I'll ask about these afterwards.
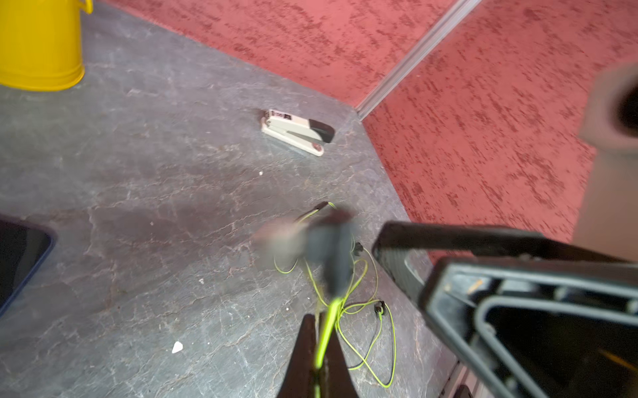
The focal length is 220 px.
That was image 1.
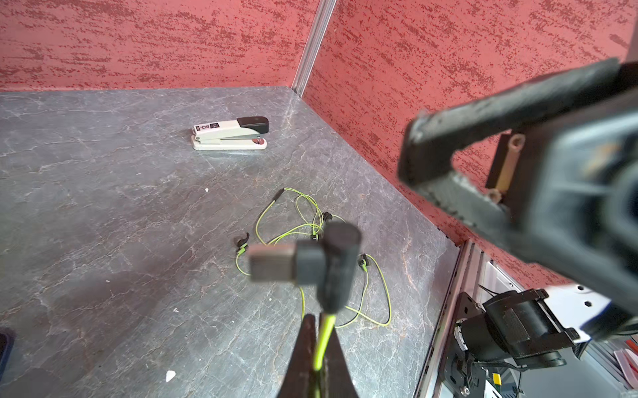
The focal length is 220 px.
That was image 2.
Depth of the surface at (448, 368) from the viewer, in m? It's 0.349 metres away.
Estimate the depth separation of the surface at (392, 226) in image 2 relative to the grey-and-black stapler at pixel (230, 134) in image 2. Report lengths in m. Depth difference is 0.088 metres.
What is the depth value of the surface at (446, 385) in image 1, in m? The surface at (446, 385) in image 1 sits about 0.423 metres away.
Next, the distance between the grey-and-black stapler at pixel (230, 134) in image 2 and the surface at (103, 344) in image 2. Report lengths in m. Straight line: 0.342 metres.
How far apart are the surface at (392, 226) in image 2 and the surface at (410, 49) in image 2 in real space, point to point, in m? About 0.433 metres.
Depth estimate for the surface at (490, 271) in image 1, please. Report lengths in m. Looks like 0.055 metres.
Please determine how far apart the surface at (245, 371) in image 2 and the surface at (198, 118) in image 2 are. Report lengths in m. My estimate is 0.450 metres.
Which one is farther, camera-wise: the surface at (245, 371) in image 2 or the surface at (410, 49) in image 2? It would be the surface at (410, 49) in image 2.
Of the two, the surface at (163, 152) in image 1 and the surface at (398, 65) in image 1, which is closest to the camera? The surface at (163, 152) in image 1 sits closer.
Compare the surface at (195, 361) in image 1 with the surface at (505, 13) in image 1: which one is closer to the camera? The surface at (195, 361) in image 1 is the nearer one.
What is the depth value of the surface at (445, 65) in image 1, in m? Depth: 0.648 metres.
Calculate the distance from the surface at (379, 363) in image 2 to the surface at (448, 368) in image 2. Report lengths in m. About 0.121 metres.
